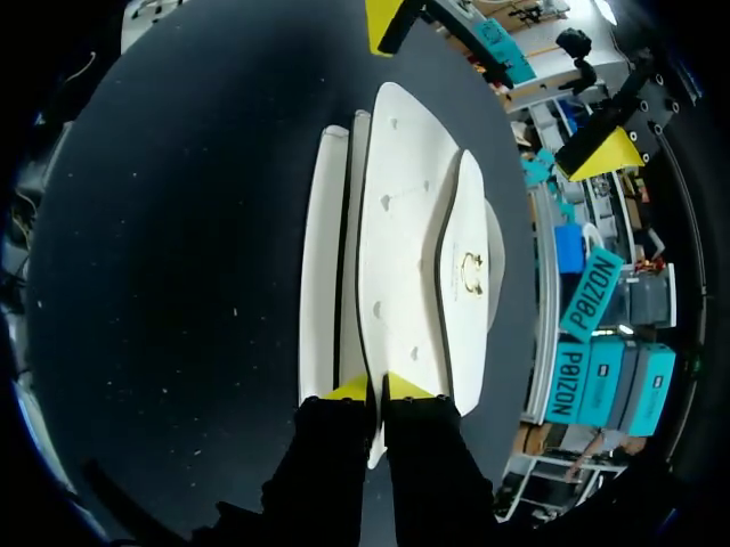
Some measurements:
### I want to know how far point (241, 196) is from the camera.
4.4 inches

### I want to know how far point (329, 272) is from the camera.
5.6 inches

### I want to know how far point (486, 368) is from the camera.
11.0 inches

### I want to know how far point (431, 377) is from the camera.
5.0 inches

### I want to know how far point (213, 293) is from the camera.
4.1 inches

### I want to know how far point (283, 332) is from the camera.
5.0 inches

